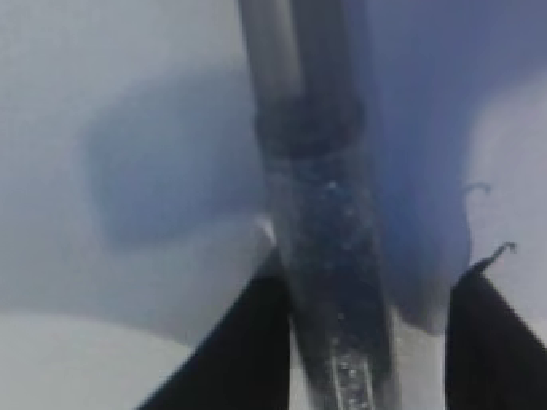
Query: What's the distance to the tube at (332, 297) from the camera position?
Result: Approx. 10.8 cm.
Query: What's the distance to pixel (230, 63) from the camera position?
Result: Approx. 9.8 cm.
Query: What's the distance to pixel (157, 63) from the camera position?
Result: Approx. 9.8 cm.
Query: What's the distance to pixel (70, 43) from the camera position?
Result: Approx. 9.5 cm.
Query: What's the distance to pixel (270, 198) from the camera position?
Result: Approx. 10.4 cm.
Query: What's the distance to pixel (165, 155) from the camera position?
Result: Approx. 10.5 cm.
